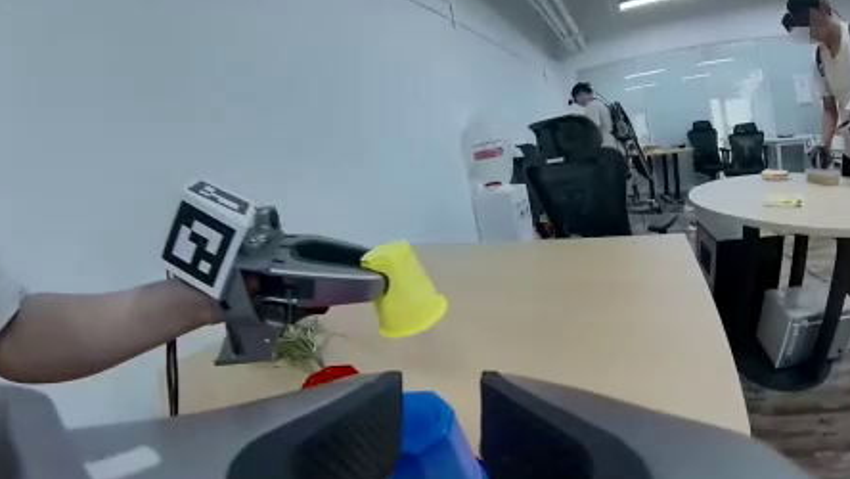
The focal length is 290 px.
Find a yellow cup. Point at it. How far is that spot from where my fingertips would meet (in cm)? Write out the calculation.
Where the fingertips would meet: at (421, 365), depth ≈ 10.7 cm
Yellow cup: at (412, 307), depth ≈ 25.9 cm
Forward = object depth − fingertip depth = 25.9 − 10.7 = 15.2 cm
Right of the fingertips ≈ -1.8 cm
Down from the fingertips ≈ 1.8 cm
Straight-line distance = √(forward² + right² + down²) = √(15.2² + (-1.8)² + 1.8²) = 15.4 cm
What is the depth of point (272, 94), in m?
0.897
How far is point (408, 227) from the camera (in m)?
1.420
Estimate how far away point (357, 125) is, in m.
1.203
